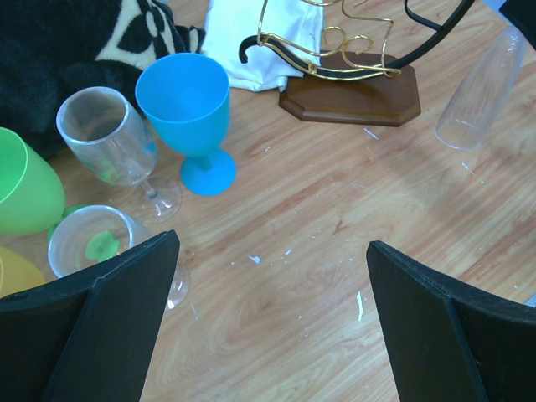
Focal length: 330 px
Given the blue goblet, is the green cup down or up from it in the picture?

Down.

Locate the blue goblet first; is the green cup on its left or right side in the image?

Left.

